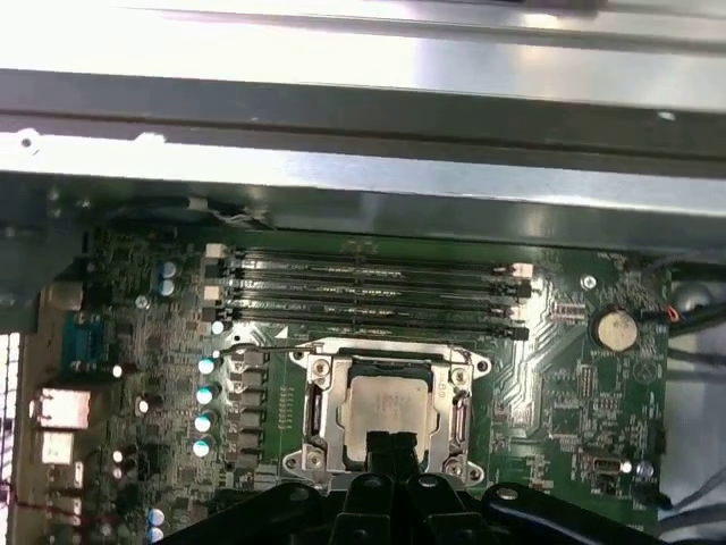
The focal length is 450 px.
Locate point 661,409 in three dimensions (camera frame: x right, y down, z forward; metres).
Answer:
(0.156, 0.068, 0.231)

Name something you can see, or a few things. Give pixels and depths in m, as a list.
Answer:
- socket [391,366]: 0.226 m
- cover [327,419]: 0.223 m

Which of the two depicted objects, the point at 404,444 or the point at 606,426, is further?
the point at 606,426

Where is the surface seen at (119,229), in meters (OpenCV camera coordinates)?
(-0.124, -0.025, 0.231)

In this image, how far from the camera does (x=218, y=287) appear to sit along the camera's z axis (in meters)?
0.212

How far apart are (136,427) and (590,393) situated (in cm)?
23.4

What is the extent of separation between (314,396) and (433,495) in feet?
0.416

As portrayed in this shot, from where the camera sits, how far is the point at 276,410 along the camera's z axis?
230 millimetres

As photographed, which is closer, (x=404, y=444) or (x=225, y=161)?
(x=225, y=161)

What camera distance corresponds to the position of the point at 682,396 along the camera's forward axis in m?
0.244

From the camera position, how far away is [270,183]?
8.2 cm

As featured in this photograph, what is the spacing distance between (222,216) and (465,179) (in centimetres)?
15.0

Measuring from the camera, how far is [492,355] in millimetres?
230

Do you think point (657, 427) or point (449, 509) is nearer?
point (449, 509)

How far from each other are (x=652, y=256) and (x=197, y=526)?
0.744 ft

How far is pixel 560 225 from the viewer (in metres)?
0.173

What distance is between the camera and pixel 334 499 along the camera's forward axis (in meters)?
0.112

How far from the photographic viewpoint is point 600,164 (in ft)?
0.270
